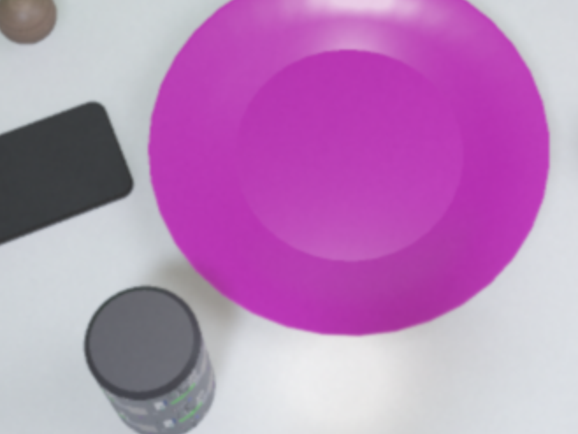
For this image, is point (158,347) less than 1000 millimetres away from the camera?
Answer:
yes
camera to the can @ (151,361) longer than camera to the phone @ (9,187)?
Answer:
no
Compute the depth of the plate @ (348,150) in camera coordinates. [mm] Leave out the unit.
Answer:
982
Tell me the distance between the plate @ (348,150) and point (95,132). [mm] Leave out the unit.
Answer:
172
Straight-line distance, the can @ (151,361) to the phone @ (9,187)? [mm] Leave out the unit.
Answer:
218
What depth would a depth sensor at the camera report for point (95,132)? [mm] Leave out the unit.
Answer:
987
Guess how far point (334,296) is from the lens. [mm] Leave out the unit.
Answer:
939
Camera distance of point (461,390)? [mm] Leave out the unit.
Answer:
930
